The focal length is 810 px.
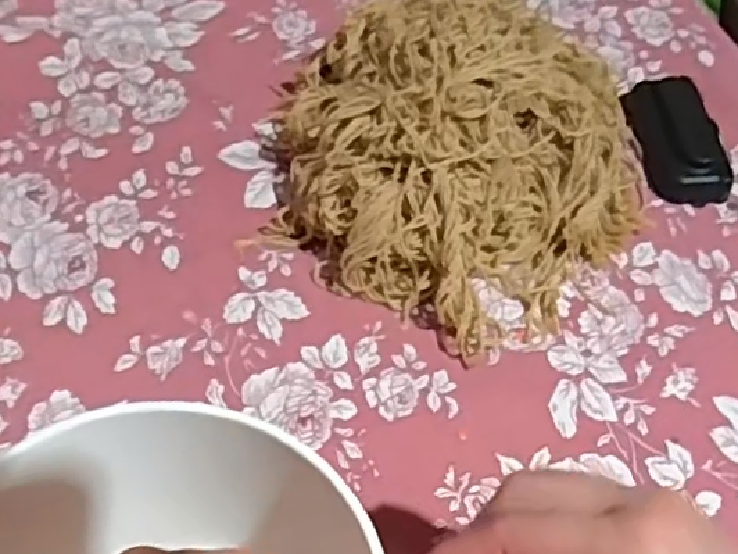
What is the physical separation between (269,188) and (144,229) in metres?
0.085

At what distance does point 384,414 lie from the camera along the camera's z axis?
45.0 centimetres

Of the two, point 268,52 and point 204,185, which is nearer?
point 204,185

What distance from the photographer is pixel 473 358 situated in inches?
18.33

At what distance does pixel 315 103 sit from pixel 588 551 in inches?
14.20

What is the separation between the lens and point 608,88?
22.24 inches

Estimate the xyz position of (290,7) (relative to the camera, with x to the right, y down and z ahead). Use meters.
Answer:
(-0.060, -0.205, 0.679)

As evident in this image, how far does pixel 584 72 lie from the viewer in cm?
57.0

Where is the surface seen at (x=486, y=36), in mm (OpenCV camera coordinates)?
(71, -140, 510)

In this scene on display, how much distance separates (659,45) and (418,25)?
0.793ft

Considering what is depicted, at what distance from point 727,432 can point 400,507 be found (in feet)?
0.623

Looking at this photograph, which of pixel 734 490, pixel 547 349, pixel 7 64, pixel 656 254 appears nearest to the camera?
pixel 734 490

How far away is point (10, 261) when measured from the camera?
517 mm

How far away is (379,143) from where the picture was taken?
0.483 meters

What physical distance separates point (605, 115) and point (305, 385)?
0.279 metres

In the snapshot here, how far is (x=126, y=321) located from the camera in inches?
19.27

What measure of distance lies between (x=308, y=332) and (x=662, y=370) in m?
0.210

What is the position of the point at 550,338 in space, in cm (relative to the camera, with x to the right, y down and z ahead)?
(10.8, 3.7, 48.0)

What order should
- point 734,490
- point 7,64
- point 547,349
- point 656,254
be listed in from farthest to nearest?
point 7,64 > point 656,254 > point 547,349 > point 734,490

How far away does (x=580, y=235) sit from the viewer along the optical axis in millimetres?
503

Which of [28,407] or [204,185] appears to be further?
[204,185]

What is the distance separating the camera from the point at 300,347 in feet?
1.571

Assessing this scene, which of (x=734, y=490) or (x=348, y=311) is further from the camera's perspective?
(x=348, y=311)
